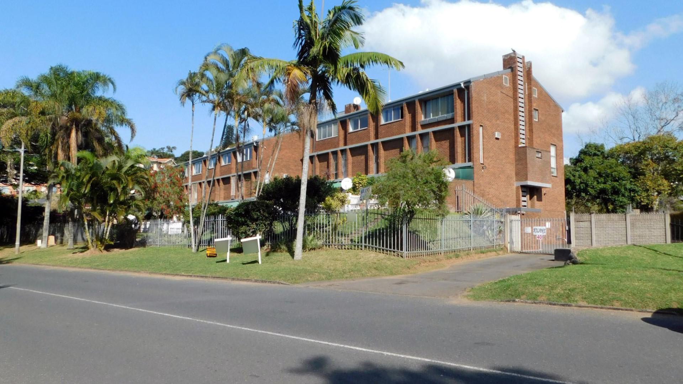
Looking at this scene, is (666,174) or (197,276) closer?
(197,276)

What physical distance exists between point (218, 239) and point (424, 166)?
8605mm

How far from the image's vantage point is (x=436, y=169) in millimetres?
19250

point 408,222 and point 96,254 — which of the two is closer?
point 408,222

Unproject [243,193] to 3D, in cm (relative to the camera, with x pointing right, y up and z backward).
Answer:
(-968, -16, -5028)

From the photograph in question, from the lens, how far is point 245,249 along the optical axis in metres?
19.1

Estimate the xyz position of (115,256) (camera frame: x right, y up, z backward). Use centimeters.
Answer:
(-1232, -351, -2780)

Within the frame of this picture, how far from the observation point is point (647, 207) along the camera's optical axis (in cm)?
4206

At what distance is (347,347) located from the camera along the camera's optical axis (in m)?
7.18

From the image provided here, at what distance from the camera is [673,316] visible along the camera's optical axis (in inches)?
364

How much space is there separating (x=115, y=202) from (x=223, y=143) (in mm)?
6983

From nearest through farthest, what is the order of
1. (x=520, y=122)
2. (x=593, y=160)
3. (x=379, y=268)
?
(x=379, y=268) < (x=520, y=122) < (x=593, y=160)

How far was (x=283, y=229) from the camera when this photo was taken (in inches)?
914

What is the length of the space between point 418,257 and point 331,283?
16.6 ft

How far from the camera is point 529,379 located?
18.5ft

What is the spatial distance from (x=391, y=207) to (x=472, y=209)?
24.4ft

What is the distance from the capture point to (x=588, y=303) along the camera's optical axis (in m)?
10.3

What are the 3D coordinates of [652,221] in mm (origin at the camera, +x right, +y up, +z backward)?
(14185, -1354, -23219)

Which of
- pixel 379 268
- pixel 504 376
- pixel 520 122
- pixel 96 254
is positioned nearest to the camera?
pixel 504 376

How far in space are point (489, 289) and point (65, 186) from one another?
1034 inches

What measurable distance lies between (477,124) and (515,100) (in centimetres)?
524

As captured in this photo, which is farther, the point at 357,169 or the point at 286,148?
the point at 286,148

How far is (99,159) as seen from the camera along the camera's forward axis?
31.0 metres
